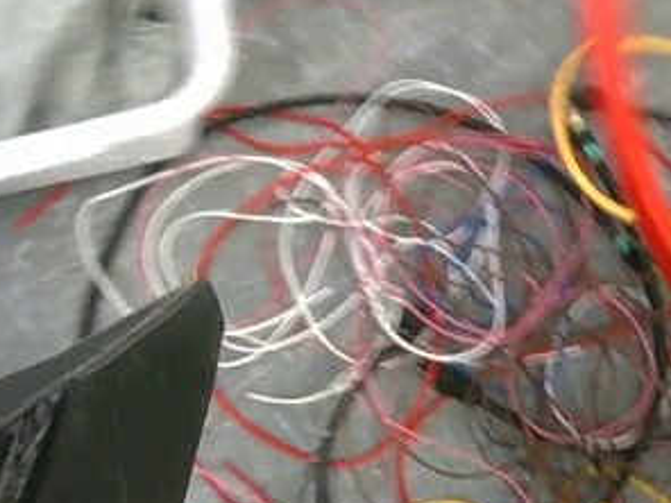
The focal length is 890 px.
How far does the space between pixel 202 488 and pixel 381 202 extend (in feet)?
0.56

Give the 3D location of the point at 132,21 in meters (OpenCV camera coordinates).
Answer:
(-0.110, -0.127, 0.503)

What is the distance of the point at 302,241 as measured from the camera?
0.49m

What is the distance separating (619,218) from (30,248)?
1.040 ft

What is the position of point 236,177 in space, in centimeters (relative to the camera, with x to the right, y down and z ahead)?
(-5.3, -4.1, 50.7)

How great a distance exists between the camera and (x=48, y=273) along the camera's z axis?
0.50m

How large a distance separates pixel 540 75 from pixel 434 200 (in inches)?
4.15

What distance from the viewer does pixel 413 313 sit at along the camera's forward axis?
46.9cm

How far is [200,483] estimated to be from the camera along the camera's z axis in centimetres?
45.9

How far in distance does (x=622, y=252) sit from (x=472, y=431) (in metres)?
0.13

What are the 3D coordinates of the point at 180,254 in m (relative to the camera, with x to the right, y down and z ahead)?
(-0.081, 0.001, 0.496)

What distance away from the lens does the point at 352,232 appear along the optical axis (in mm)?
488

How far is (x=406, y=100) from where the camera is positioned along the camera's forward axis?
1.675 ft

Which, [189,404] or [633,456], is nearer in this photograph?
[189,404]

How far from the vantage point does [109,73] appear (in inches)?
19.90

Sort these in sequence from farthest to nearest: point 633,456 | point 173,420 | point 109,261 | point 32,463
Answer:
point 109,261 → point 633,456 → point 173,420 → point 32,463

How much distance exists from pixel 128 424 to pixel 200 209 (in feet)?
1.29

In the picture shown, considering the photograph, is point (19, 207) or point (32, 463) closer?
point (32, 463)

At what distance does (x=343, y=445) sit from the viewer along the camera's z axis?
45.9 cm

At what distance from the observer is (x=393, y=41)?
1.737ft

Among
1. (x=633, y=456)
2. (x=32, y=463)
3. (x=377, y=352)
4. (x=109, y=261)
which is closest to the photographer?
(x=32, y=463)

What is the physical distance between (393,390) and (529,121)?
0.17 m
